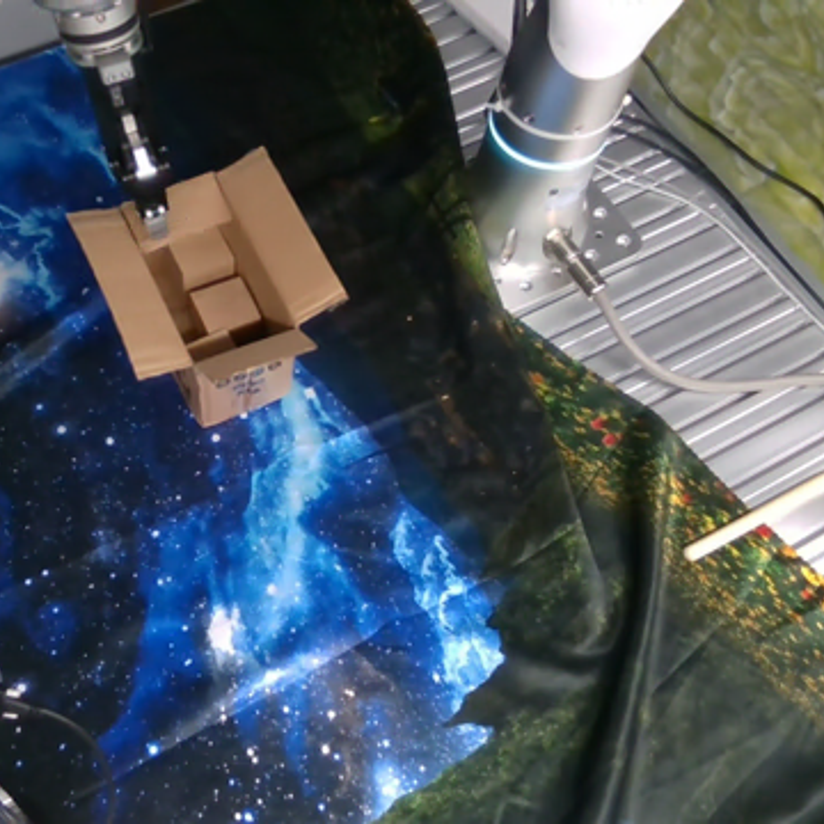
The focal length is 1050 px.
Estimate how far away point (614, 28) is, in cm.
90.9
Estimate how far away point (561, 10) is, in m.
0.897
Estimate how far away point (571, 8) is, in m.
0.890
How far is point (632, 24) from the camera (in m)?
0.906
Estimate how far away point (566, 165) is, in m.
1.072
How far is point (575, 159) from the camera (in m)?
1.065
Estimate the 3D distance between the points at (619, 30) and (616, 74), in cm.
6.1
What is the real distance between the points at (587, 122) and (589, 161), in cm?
7.1
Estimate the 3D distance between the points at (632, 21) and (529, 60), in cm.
10.8
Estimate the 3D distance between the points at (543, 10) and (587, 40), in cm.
5.0
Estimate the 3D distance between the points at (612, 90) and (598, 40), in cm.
7.8
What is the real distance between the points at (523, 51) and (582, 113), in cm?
8.2
